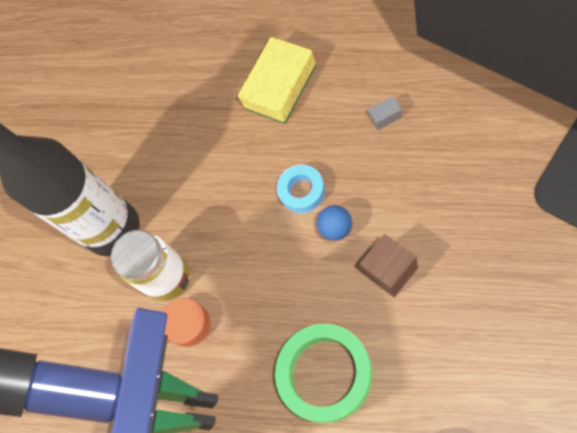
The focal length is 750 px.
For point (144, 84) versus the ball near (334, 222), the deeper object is point (144, 84).
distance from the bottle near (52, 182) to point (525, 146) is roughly 54.3 centimeters
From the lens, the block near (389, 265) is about 83.9 centimeters away.
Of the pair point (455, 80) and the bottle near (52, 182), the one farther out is point (455, 80).
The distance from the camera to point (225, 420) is 86.5 centimeters.
